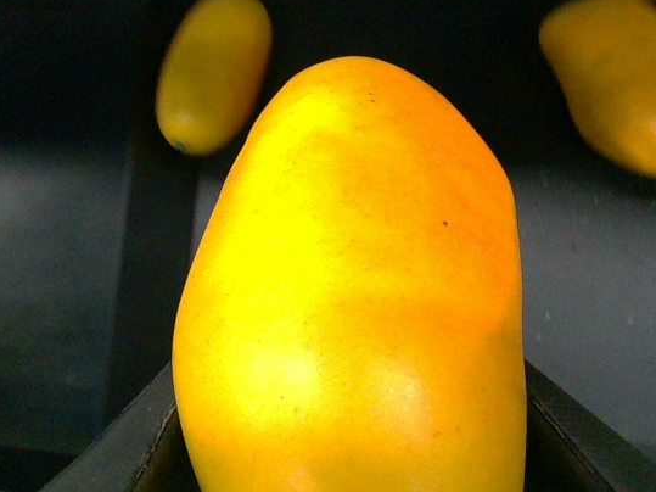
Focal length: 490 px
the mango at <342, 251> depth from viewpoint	6.4 cm
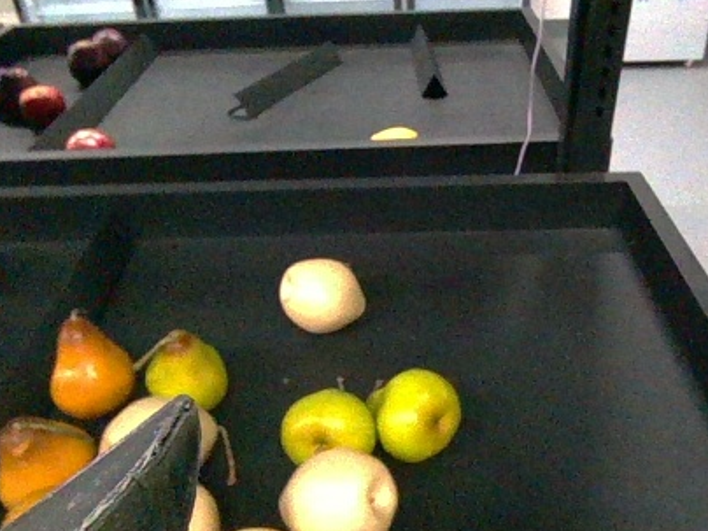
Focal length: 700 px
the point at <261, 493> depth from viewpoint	58.8 cm
